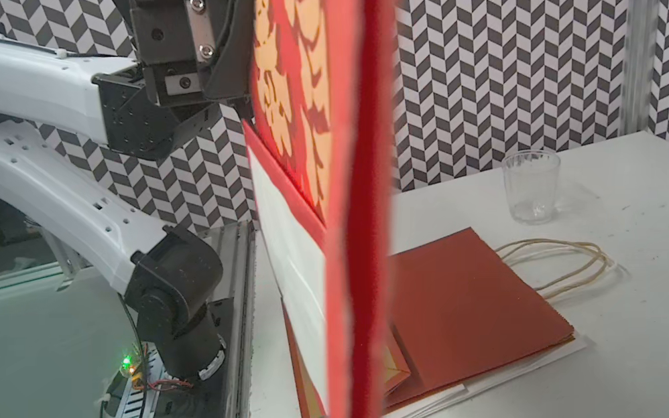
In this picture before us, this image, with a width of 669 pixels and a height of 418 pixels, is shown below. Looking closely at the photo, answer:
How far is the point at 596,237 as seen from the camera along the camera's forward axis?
57.5 centimetres

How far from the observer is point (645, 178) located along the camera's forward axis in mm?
671

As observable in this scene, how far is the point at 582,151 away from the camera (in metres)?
0.764

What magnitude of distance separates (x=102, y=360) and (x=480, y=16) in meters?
0.713

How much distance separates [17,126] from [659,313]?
2.134 ft

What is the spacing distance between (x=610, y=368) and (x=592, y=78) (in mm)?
554

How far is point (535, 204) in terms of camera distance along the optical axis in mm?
624

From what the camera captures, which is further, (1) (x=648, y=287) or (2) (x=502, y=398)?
(1) (x=648, y=287)

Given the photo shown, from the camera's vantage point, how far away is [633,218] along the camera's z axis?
59.8cm

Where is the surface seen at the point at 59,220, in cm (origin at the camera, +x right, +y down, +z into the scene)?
(-25.3, 0.9, 40.4)

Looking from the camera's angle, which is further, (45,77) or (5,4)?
(5,4)

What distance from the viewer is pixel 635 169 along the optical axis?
2.266 ft

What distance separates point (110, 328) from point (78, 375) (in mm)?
69

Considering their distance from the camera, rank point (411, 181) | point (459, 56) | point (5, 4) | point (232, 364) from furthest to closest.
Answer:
point (411, 181) > point (459, 56) > point (5, 4) > point (232, 364)

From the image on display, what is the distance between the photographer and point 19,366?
54.1 cm

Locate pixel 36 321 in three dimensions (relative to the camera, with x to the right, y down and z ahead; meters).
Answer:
(-0.411, 0.144, 0.611)

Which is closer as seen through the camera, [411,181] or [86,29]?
[86,29]

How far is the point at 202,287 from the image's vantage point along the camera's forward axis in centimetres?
43.4

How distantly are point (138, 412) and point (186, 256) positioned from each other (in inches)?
6.19

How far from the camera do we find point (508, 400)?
0.410 metres

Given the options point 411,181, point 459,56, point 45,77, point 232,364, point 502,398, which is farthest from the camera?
point 411,181

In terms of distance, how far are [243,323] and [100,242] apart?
197mm

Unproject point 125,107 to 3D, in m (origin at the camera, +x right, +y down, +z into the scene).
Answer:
(-0.164, -0.074, 0.340)
